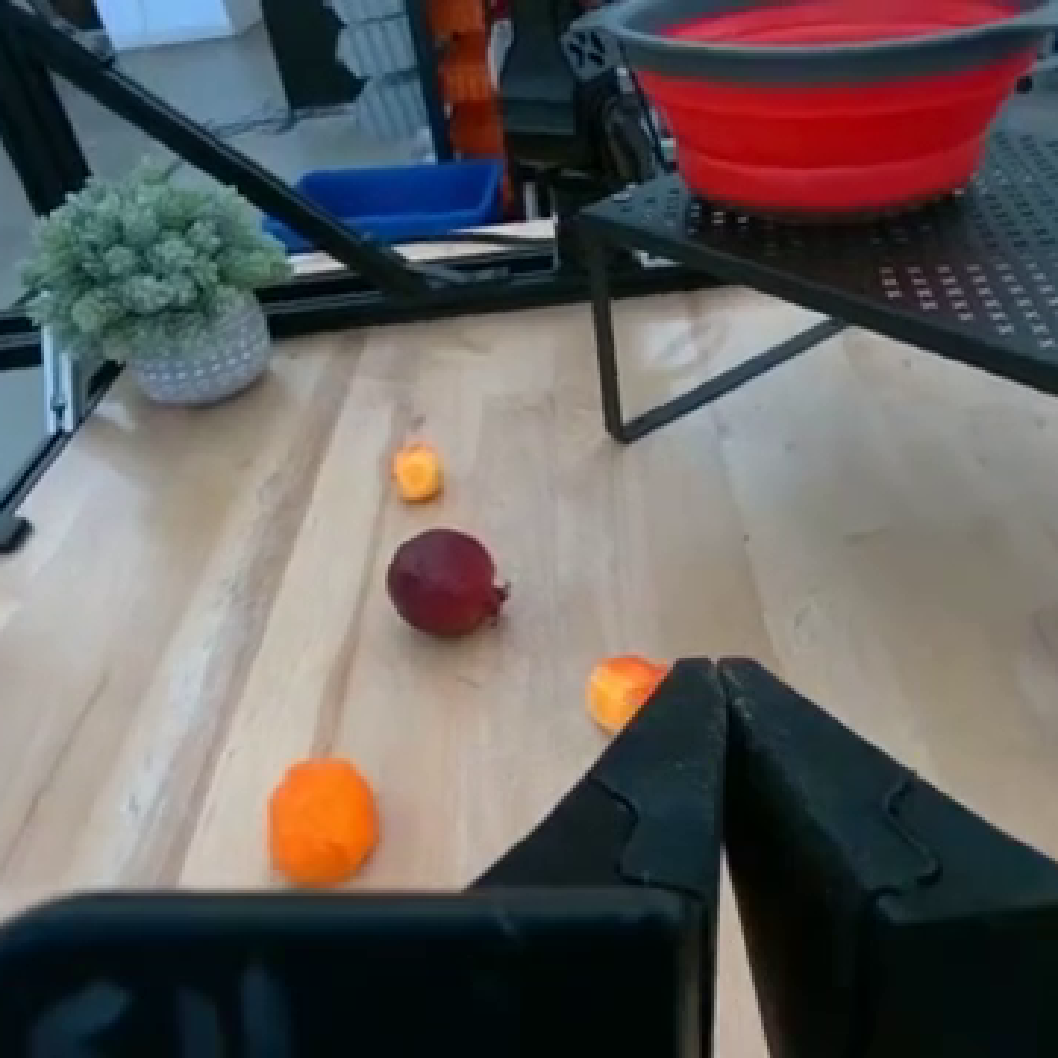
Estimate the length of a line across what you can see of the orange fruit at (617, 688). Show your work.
Real size ≈ 3.0 cm
Opposite edges: (592, 714), (646, 660)
Size in pixels = √((646 - 592)² + (714 - 660)²) = 76 px
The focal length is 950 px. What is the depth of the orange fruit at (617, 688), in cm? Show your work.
Distance = focal length · real size / size in pixels = 950 · 3.0 / 76 = 37.5 cm
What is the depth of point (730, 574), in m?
0.45
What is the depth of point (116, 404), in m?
0.66
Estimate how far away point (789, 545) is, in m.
0.47
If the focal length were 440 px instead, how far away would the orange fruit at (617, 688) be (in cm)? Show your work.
Distance = focal length · real size / size in pixels = 440 · 3.0 / 76 = 17.4 cm
